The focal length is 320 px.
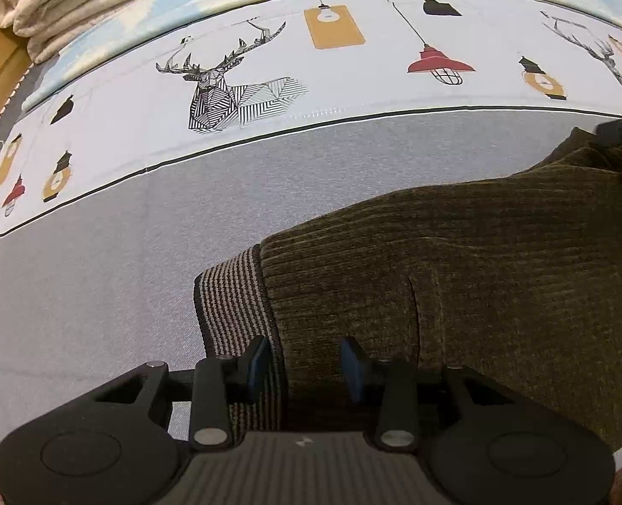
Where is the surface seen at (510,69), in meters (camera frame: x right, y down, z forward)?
(0.241, -0.225, 0.284)

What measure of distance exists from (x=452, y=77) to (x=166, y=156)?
1.033 feet

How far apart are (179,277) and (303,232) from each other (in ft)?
0.412

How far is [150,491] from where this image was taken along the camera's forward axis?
0.127 ft

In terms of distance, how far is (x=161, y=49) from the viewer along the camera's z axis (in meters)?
0.393

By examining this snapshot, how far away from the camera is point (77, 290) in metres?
0.258

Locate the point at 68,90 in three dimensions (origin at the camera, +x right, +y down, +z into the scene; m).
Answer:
(-0.465, -0.322, 0.424)

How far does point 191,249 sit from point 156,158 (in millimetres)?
124

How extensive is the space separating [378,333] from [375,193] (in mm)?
127

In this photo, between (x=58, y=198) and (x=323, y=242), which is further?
(x=58, y=198)

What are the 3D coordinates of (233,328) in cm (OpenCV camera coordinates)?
(-4.2, 4.1, 16.6)

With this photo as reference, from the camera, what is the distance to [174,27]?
41.9cm

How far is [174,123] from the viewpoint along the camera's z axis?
313mm

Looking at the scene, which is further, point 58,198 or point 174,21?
point 174,21

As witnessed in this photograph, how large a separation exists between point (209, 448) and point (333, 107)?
295mm

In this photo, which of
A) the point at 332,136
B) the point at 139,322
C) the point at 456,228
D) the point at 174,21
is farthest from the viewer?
the point at 174,21

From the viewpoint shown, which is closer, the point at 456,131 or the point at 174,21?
the point at 456,131

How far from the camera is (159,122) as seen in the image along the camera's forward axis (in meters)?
0.319

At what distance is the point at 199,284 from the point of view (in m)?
0.181

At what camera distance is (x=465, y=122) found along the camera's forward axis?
259 mm

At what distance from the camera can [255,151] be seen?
0.277 m

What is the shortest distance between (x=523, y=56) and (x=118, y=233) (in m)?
0.527

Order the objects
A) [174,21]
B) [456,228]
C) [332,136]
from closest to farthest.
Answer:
[456,228]
[332,136]
[174,21]
